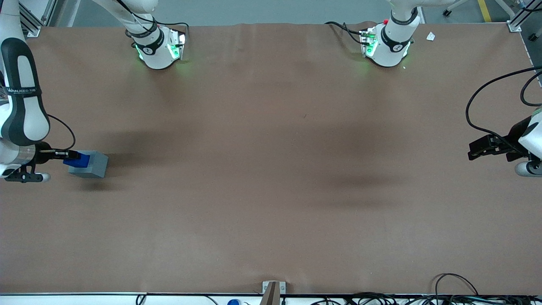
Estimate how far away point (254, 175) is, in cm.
111.1
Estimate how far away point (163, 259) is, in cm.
100.3
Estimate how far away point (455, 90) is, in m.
1.232
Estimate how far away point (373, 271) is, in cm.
97.7
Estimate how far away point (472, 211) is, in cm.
104.0
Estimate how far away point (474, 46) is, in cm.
131.4
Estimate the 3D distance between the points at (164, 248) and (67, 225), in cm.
38.7
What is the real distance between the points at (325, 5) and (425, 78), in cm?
157.0
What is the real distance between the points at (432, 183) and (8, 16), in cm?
136.8
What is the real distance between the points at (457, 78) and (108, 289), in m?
1.645
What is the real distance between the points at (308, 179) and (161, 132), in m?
0.643
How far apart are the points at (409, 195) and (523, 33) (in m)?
1.040
